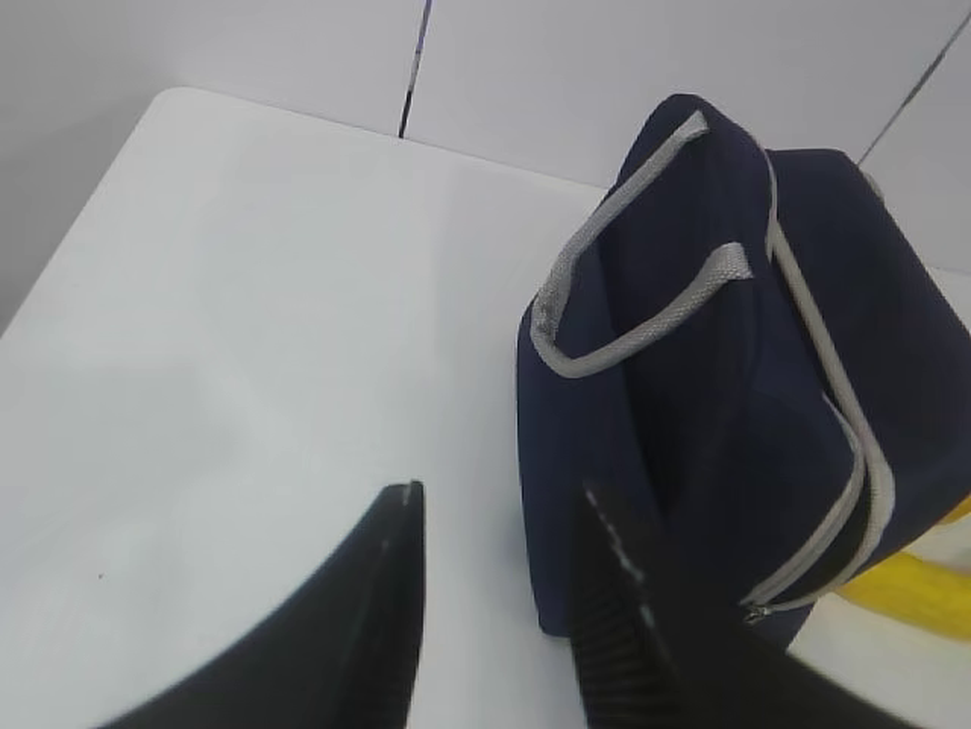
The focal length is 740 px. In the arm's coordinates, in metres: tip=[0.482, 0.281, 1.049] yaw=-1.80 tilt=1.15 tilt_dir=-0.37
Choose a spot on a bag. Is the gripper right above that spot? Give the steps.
Bag: at (744, 356)
Where the gripper would land: below the picture
Gap right in the picture ≈ 0.113 m
Gap up in the picture ≈ 0.125 m
Picture right, in the arm's axes = (cos(yaw), sin(yaw)) = (cos(-1.80), sin(-1.80)) = (-0.227, -0.974)
Picture up, in the arm's axes = (-sin(yaw), cos(yaw)) = (0.974, -0.227)
Move = gap right × picture right + gap up × picture up = 0.113 × (-0.227, -0.974) + 0.125 × (0.974, -0.227) = (0.096, -0.138) m
Goal = tip + move = (0.482, 0.281) + (0.096, -0.138) = (0.578, 0.143) m
Length of the move = √(0.096² + (-0.138)²) = 0.168 m
Lined up (within 0.02 m)? 0.168 ≥ 0.02, so no
